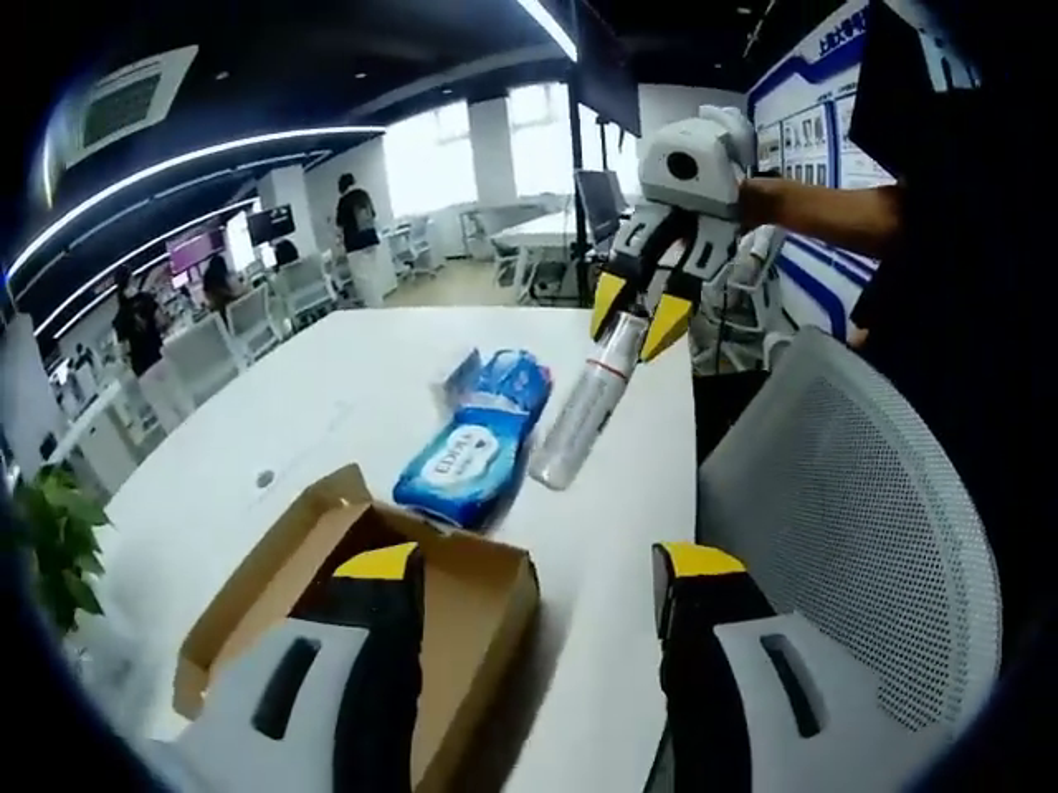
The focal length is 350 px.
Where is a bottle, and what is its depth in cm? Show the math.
Location: (600, 387)
Edge pixels: (543, 483), (640, 318)
Size in pixels = √((640 - 543)² + (483 - 318)²) = 191 px
Actual size ≈ 11.9 cm
Depth = focal length · actual size / size in pixels = 350 · 11.9 / 191 = 21.8 cm
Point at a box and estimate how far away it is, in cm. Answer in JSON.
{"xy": [483, 593], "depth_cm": 28.2}
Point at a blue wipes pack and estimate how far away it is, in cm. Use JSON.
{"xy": [453, 483], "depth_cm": 35.8}
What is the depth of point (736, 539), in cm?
27.8
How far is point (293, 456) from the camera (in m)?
0.457
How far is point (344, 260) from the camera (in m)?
3.128
